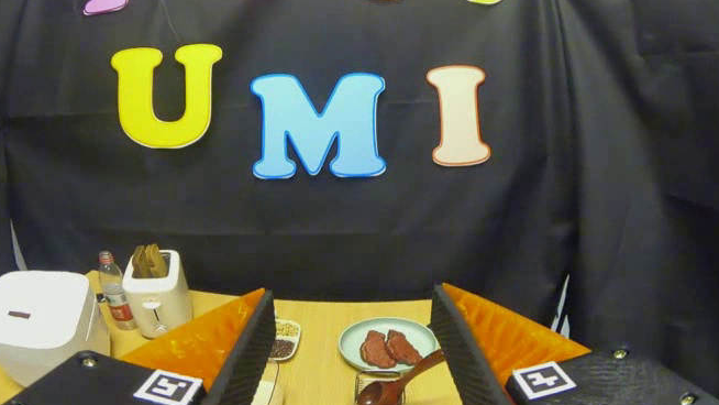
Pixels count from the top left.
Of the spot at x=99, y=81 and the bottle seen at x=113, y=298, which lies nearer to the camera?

the bottle seen at x=113, y=298

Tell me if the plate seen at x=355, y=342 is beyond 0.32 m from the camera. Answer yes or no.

yes

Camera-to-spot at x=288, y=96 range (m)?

0.823 m

